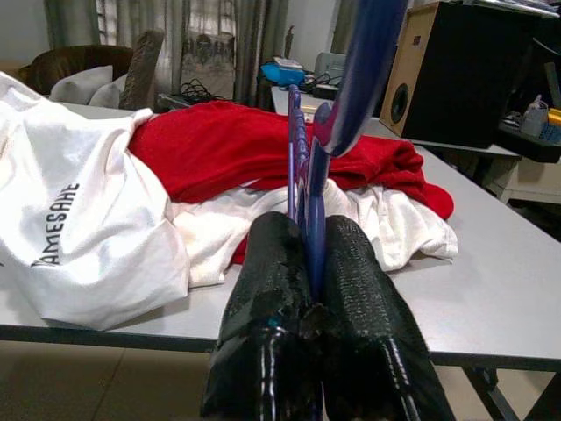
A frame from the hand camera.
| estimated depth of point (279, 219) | 9 centimetres |
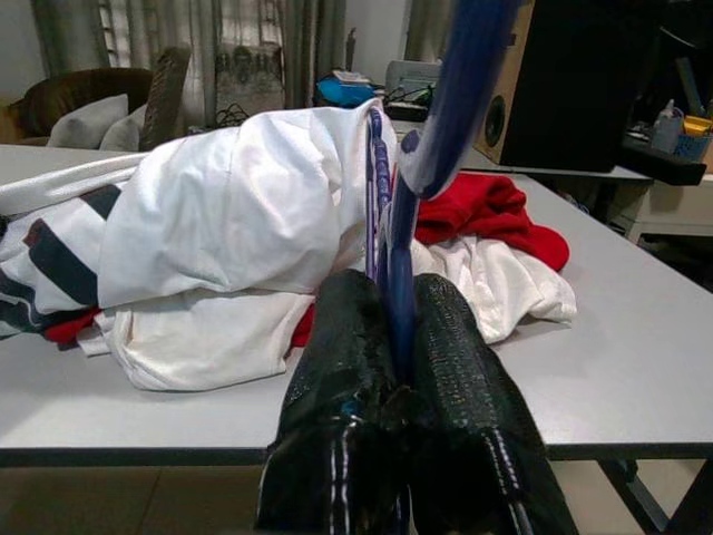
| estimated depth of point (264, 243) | 33 centimetres |
